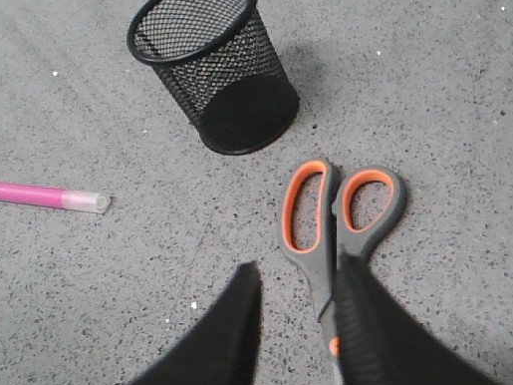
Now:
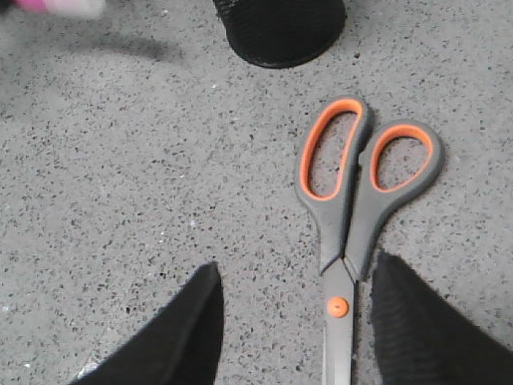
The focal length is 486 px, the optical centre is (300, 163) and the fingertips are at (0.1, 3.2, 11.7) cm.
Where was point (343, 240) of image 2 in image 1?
[333, 283]
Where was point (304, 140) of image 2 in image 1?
[281, 206]
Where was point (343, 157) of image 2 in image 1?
[318, 211]
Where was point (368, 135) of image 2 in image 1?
[336, 188]
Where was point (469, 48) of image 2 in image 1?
[407, 98]
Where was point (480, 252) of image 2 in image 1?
[458, 265]
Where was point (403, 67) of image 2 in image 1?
[356, 126]
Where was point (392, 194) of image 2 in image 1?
[367, 232]
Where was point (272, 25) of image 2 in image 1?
[235, 117]
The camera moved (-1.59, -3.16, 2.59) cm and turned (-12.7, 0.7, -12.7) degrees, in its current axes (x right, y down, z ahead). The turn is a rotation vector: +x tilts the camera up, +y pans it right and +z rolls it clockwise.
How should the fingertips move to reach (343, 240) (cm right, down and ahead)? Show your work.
In image 1: (333, 283)
Lens distortion: small
With the camera's turn undone = (333, 283) rotated by (12.7, -0.7, 12.7) degrees = (312, 177)
Disparity in y = 177 - 240 = -63 px
Pixels from centre = 177 - 163 = 14 px
Depth = (focal length * move down - pixels from centre * move ahead) / disparity = (486 * (-3.16) - 14 * 2.59) / (-63) = (-1535.76 - 36.26) / (-63) = -1572.02 / (-63) = 25.0 cm
Right of the camera = (x - centre x) * depth / focal length = (343 - 300) * 25.0 / 486 = 2.2 cm
Down from the camera = (y - centre y) * depth / focal length = (240 - 163) * 25.0 / 486 = 4.0 cm
From the fingertips = (right, down, depth) - fingertips = (2.2, 4.0, 25.0) - (0.1, 3.2, 11.7) = (2.1, 0.8, 13.3) cm
Between the fingers? no
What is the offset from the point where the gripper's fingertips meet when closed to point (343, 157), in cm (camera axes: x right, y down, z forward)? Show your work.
In image 1: (318, 211)
Lens distortion: small
With the camera's turn undone = (318, 211) rotated by (12.7, -0.7, 12.7) degrees = (313, 106)
Disparity in y = 106 - 157 = -51 px
Pixels from centre = 106 - 163 = -57 px
Depth = (focal length * move down - pixels from centre * move ahead) / disparity = (486 * (-3.16) - (-57) * 2.59) / (-51) = (-1535.76 - (-147.63)) / (-51) = -1388.13 / (-51) = 27.2 cm
Right of the camera = (x - centre x) * depth / focal length = (343 - 300) * 27.2 / 486 = 2.4 cm
Down from the camera = (y - centre y) * depth / focal length = (157 - 163) * 27.2 / 486 = -0.3 cm
From the fingertips = (right, down, depth) - fingertips = (2.4, -0.3, 27.2) - (0.1, 3.2, 11.7) = (2.3, -3.5, 15.5) cm
Between the fingers? no
